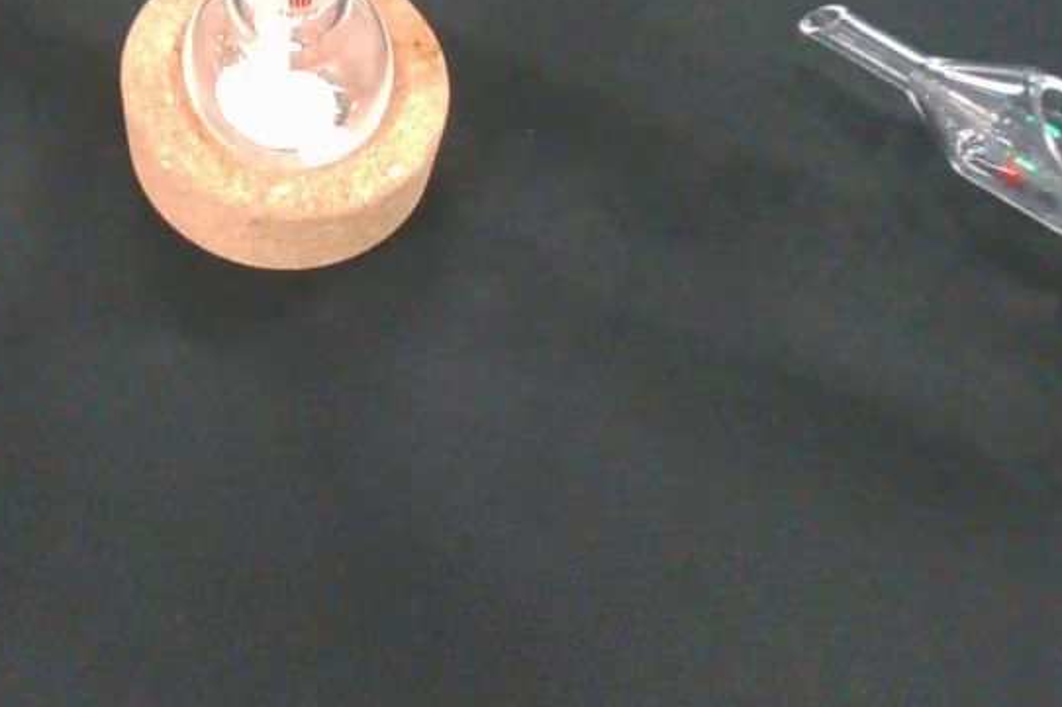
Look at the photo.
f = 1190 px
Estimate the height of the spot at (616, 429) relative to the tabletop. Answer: 0 mm
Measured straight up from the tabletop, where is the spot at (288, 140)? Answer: 32 mm
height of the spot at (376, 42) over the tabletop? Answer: 43 mm
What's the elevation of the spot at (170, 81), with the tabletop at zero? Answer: 30 mm
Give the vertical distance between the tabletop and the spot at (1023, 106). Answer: 20 mm
